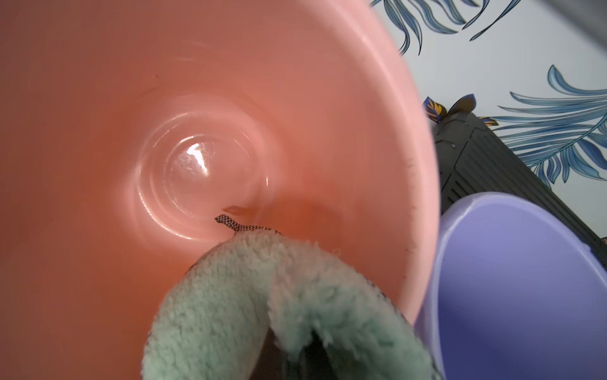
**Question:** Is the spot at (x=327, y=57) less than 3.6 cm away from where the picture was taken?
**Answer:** no

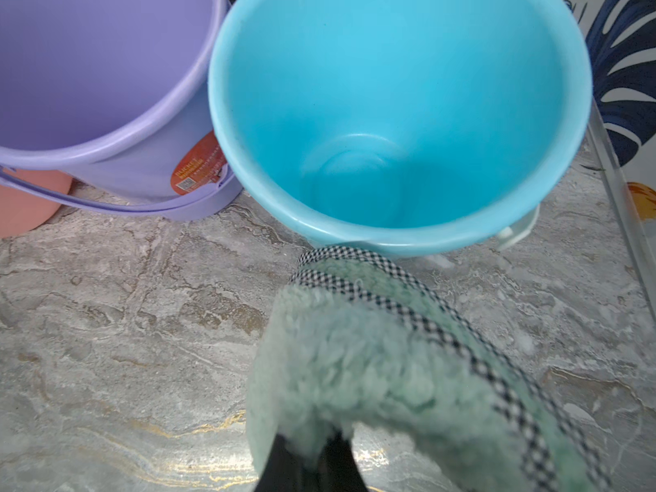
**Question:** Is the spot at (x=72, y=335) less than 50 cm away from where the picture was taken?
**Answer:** yes

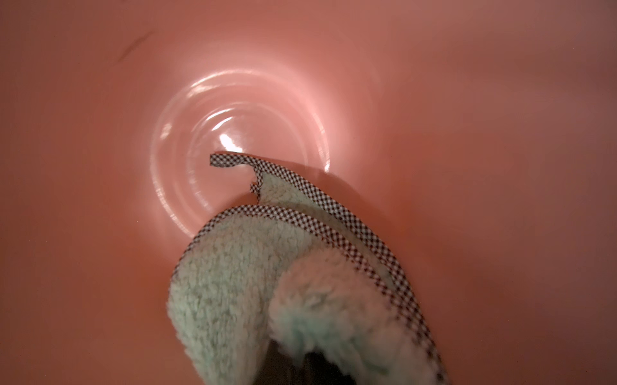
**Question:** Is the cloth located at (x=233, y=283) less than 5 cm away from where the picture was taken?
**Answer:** no

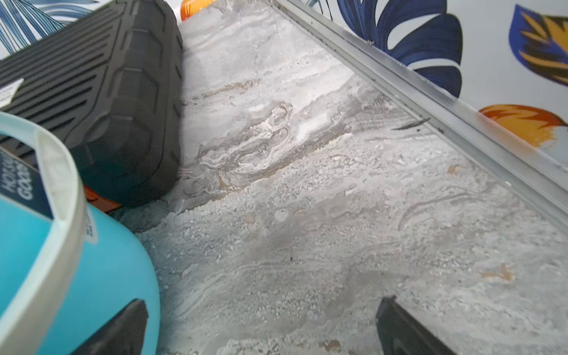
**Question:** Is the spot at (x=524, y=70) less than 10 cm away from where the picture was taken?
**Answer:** no

